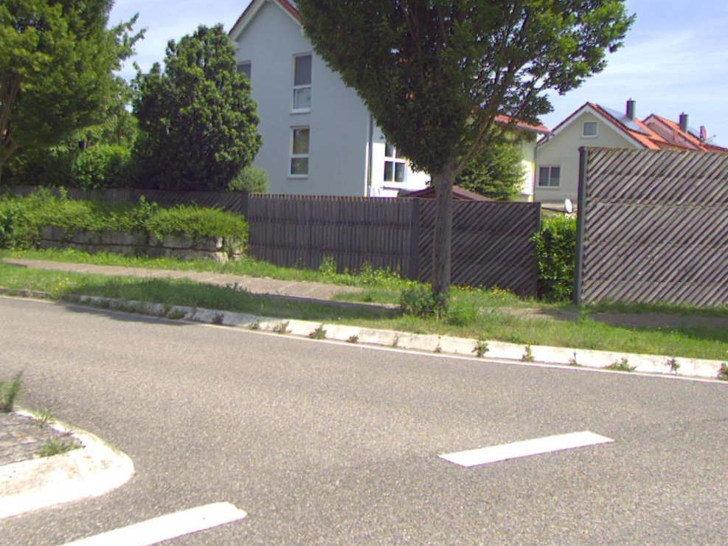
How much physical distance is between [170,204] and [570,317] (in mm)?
12849

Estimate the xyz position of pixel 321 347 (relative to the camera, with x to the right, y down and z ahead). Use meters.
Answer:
(-0.50, 0.82, 8.55)

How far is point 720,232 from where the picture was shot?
14.8 m

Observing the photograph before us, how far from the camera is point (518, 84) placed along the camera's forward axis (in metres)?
9.73

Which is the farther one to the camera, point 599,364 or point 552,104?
point 552,104

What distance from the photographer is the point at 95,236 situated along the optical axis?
20.4 meters

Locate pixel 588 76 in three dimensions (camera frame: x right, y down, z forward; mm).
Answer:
(2873, -2460, 9787)

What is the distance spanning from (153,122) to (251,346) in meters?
13.4

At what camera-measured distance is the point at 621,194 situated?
559 inches

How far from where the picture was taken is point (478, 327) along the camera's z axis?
9.40 metres

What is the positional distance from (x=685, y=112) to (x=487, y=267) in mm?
38183

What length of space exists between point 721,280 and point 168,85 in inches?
545

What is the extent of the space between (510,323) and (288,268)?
874cm

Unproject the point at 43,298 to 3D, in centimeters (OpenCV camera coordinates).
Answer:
(-530, 41, 1164)

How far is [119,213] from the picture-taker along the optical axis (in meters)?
20.2

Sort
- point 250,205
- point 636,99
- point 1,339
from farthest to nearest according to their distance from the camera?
point 636,99 → point 250,205 → point 1,339

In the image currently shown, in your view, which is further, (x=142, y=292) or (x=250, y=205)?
(x=250, y=205)

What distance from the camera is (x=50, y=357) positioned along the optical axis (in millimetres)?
7098

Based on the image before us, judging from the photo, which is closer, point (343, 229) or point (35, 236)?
point (343, 229)

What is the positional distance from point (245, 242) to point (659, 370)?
1377 cm

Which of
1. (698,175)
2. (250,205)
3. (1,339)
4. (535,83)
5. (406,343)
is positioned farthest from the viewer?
(250,205)

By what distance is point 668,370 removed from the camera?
27.3 feet

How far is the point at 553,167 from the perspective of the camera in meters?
45.4
